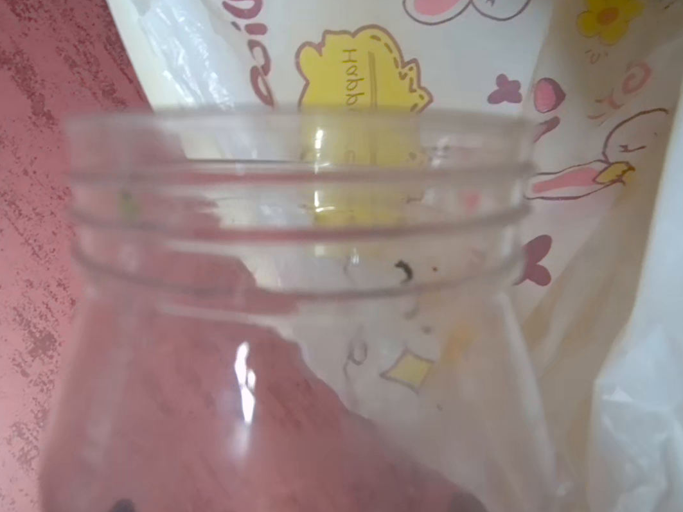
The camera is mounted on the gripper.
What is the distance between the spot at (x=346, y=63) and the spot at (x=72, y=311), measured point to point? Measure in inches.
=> 12.7 in
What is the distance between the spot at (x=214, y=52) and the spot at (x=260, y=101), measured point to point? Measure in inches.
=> 1.1 in
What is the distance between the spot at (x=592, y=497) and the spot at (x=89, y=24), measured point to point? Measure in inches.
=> 19.2 in
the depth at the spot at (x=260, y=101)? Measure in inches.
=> 7.4 in
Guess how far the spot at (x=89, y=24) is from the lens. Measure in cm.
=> 39.2 cm
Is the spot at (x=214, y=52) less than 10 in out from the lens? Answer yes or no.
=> Yes
